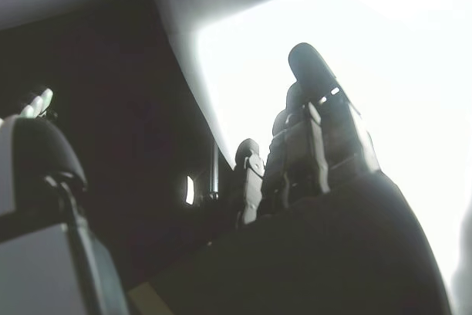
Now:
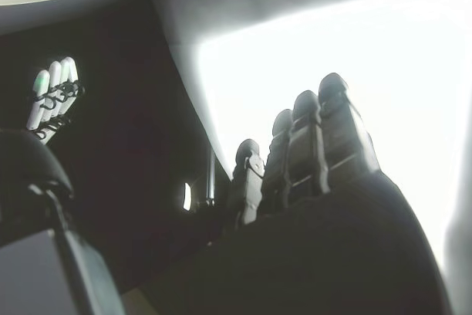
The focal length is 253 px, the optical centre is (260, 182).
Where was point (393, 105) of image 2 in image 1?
[402, 85]
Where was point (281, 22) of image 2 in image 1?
[280, 1]
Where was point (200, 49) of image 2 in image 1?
[199, 37]
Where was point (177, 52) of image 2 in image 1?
[175, 41]
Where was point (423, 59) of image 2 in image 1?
[434, 33]
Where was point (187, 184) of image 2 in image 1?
[189, 178]
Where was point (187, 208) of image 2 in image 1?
[190, 202]
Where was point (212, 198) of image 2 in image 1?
[216, 192]
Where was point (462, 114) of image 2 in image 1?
out of view
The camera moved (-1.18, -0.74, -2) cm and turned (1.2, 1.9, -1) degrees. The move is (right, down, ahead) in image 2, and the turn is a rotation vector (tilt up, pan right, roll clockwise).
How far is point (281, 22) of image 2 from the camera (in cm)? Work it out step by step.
Same point in image 1: (280, 1)
Lens distortion: small
Without the rotation = (280, 1) rotated by (-1.2, -1.9, 1) degrees = (274, 10)
Parallax in y = 10 − 22 = -12 px
Pixels from centre = 10 − 182 = -172 px
Depth = (focal length × move down − pixels from centre × move ahead) / parallax = (253 × (-0.74) − (-172) × (-2)) / (-12) = (-187.22 − 344) / (-12) = -531.22 / (-12) = 44.3 cm
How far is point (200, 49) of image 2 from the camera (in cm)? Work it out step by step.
Same point in image 1: (199, 37)
Lens distortion: small
Without the rotation = (199, 37) rotated by (-1.2, -1.9, 1) degrees = (193, 42)
Parallax in x = 193 − 200 = -7 px, too small to triangulate
Depth by eye ≈ 59.5 cm
